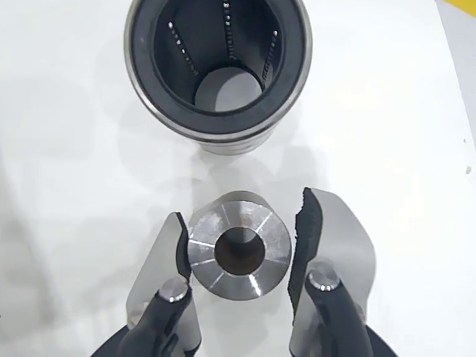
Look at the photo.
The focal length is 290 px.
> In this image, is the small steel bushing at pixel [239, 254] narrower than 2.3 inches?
Yes
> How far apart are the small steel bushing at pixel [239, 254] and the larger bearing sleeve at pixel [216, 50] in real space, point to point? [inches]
3.4 inches
